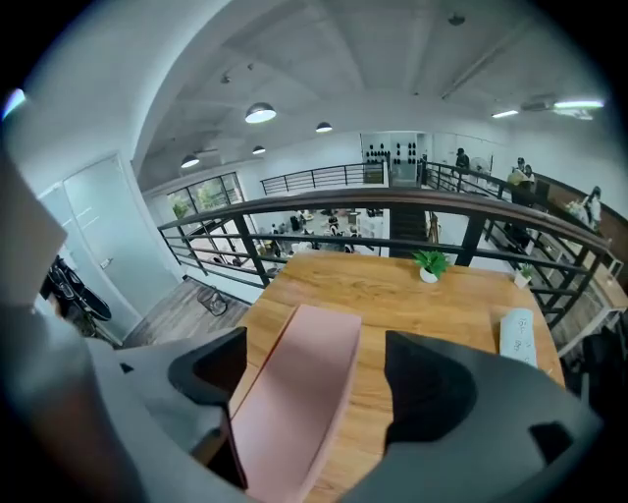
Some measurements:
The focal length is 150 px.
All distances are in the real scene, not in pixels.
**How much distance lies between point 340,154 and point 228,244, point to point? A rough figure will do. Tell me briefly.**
About 631 centimetres, straight-line.

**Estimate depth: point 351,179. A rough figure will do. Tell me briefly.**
Depth: 588 centimetres.

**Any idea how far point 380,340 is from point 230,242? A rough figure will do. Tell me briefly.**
Best guess: 720 centimetres.

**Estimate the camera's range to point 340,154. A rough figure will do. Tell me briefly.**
I'd estimate 549 centimetres.

